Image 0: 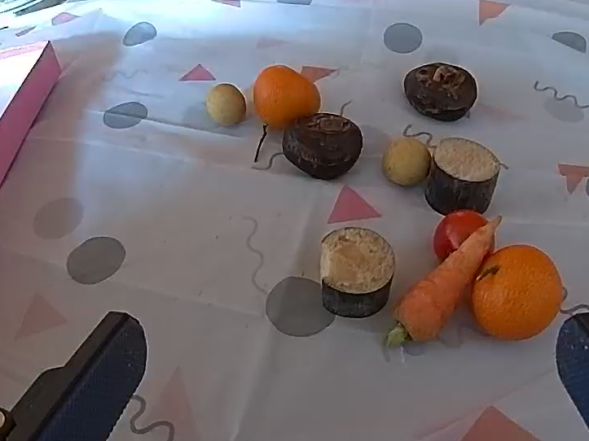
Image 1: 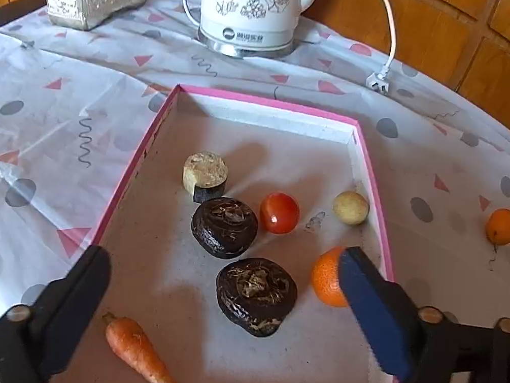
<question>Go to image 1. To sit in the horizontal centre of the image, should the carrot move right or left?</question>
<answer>right</answer>
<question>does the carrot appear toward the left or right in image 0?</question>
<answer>right</answer>
